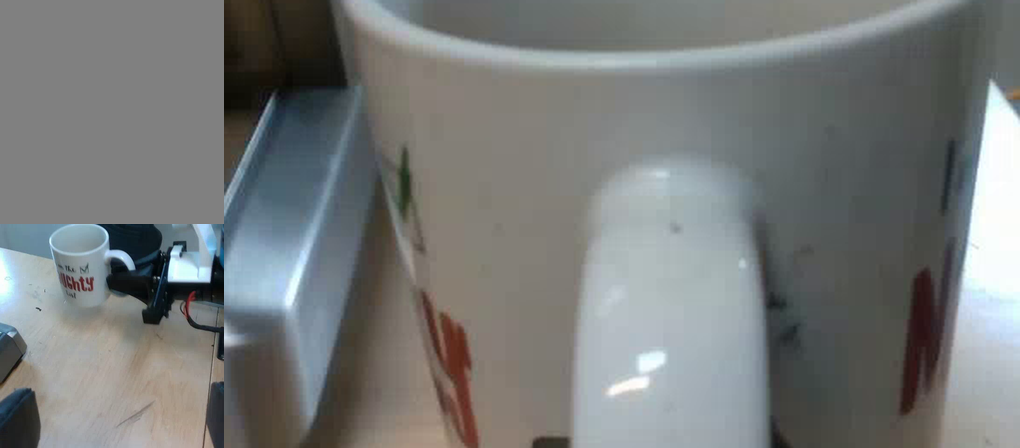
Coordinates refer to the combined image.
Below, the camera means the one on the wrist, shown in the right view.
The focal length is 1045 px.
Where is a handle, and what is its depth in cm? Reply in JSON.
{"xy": [672, 405], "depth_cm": 8.7}
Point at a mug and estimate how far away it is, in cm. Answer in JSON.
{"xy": [681, 97], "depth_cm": 10.7}
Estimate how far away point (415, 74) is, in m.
0.11
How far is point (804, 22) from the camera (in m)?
0.17
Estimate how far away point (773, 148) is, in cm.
11.2
